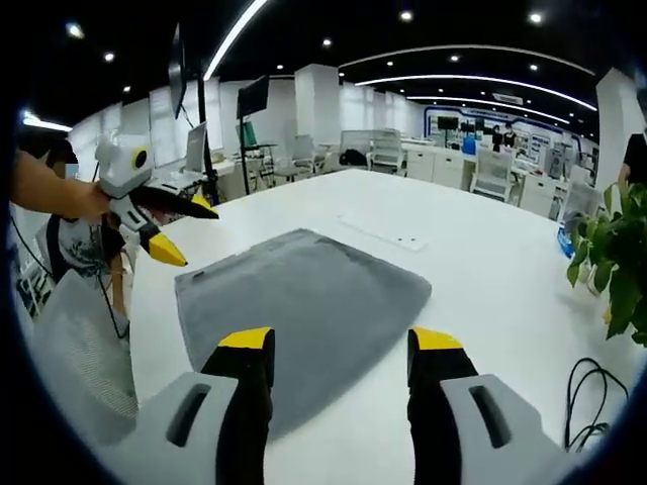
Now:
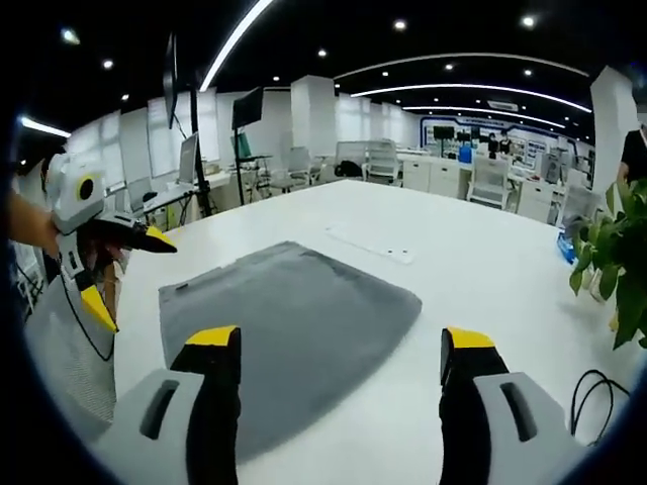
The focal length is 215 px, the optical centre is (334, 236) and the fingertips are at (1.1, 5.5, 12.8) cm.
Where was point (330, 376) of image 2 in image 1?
[345, 358]
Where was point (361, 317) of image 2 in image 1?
[375, 301]
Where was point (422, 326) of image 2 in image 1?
[431, 310]
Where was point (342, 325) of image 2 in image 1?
[357, 309]
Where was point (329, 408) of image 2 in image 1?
[342, 391]
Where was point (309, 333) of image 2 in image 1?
[327, 317]
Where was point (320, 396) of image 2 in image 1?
[335, 378]
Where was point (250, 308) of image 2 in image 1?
[268, 294]
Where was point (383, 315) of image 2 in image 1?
[395, 299]
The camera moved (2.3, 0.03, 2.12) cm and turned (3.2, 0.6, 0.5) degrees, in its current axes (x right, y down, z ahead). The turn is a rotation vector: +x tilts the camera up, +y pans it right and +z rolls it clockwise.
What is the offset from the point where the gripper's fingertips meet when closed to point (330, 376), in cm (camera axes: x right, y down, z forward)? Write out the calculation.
In image 1: (345, 358)
Lens distortion: too large to triangulate
Depth by eye ≈ 20.6 cm
Right of the camera ≈ -0.5 cm
Down from the camera ≈ 16.0 cm
Offset = (right, down, depth) - fingertips = (-0.5, 16.0, 20.6) - (1.1, 5.5, 12.8) = (-1.6, 10.5, 7.8) cm
Is that point where the fingertips would close? no
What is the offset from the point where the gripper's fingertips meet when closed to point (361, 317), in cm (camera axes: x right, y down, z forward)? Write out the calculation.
In image 1: (375, 301)
Lens distortion: too large to triangulate
Depth by eye ≈ 29.1 cm
Right of the camera ≈ 3.9 cm
Down from the camera ≈ 11.7 cm
Offset = (right, down, depth) - fingertips = (3.9, 11.7, 29.1) - (1.1, 5.5, 12.8) = (2.8, 6.2, 16.3) cm
Is that point where the fingertips would close? no
